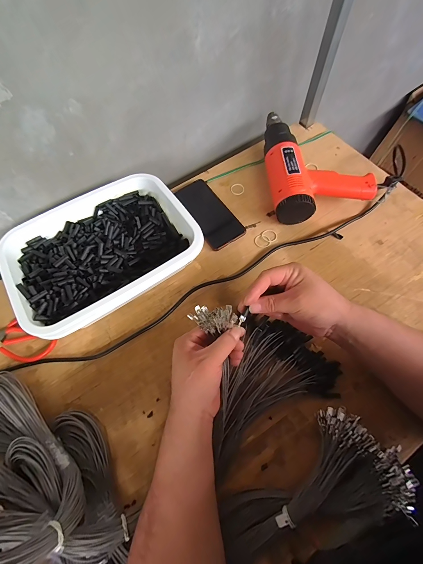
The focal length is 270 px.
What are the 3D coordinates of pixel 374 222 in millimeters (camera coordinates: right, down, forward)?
(320, -117, 529)

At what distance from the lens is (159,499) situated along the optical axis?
0.29 meters

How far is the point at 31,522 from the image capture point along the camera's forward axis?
29.9cm

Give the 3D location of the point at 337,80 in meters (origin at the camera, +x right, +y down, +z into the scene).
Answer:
(0.370, -0.593, 0.789)

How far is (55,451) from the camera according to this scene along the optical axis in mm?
352

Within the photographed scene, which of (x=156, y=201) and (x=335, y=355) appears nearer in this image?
(x=335, y=355)

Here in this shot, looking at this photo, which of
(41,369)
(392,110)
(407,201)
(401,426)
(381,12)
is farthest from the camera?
(392,110)

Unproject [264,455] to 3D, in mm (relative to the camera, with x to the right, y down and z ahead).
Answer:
(74, 241, 372)

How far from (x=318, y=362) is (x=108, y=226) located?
16.40 inches

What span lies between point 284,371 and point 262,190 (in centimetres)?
37.4

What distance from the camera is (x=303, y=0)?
0.52 m

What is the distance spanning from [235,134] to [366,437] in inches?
26.25

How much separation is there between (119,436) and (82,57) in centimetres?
54.7

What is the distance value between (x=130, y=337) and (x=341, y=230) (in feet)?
1.43

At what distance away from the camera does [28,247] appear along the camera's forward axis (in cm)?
46.0

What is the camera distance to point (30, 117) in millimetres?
403

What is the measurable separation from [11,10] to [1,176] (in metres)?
0.22

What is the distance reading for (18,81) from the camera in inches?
14.41

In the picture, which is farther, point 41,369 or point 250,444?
point 41,369

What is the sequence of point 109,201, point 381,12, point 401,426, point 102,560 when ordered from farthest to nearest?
point 381,12, point 109,201, point 401,426, point 102,560

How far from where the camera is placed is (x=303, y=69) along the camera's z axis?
0.61m

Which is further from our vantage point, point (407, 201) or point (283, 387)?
point (407, 201)

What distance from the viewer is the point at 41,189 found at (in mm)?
485
